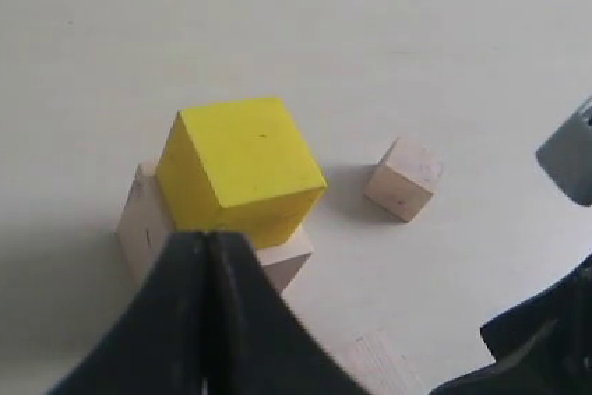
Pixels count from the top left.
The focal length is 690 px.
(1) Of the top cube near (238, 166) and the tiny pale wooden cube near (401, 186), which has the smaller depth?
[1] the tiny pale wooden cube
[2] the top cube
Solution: [2]
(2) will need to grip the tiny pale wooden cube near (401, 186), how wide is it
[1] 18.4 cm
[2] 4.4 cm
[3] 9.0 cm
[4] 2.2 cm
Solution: [2]
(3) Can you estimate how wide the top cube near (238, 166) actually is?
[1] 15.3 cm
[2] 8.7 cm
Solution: [2]
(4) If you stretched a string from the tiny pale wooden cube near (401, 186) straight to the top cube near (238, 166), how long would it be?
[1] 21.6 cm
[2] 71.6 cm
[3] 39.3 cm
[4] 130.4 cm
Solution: [1]
